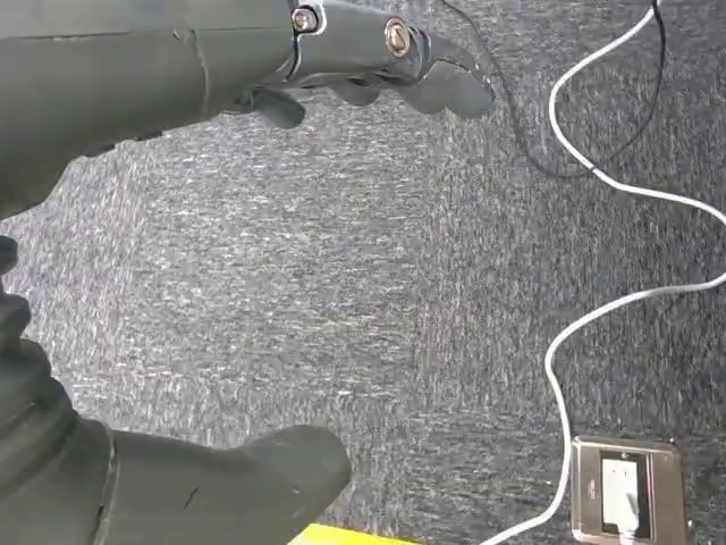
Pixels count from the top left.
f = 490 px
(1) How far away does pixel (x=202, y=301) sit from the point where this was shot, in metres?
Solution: 0.736 metres
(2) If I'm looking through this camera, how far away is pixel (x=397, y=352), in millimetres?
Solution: 630 millimetres
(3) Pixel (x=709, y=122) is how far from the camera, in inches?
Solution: 23.0 inches
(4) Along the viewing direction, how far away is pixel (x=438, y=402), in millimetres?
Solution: 599 millimetres
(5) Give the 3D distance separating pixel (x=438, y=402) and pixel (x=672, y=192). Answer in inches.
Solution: 15.1 inches
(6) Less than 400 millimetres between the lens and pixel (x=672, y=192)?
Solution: No
